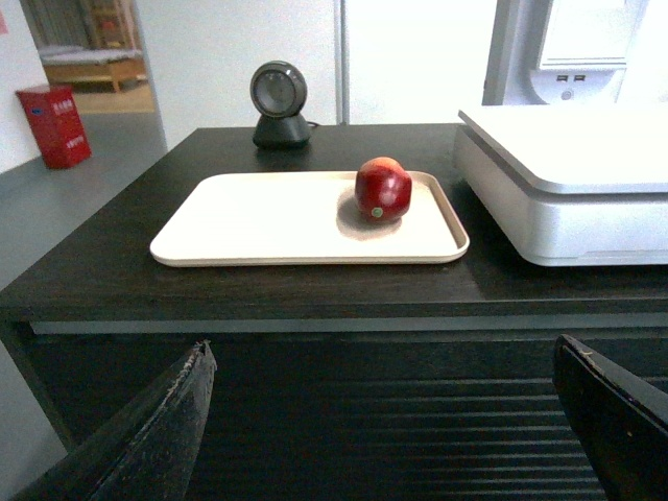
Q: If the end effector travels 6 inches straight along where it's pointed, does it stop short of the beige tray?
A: yes
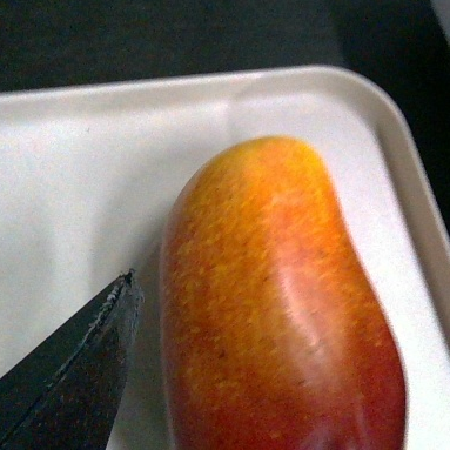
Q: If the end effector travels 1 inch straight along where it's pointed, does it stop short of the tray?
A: yes
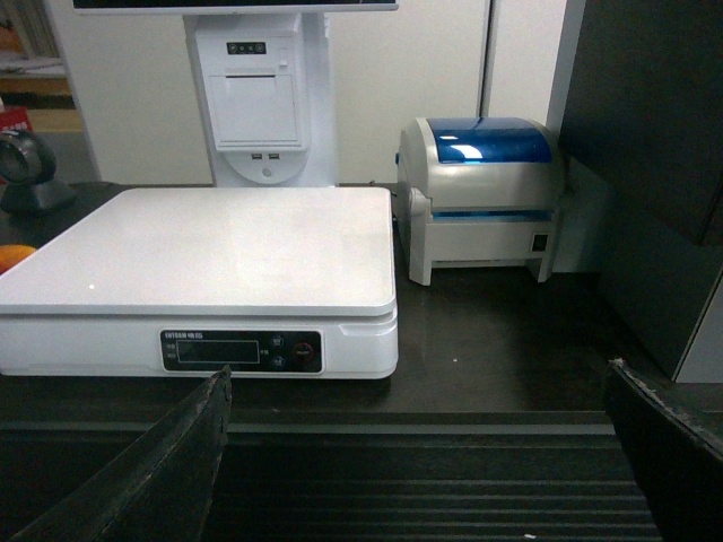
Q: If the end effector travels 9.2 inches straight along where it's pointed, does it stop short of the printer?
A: yes
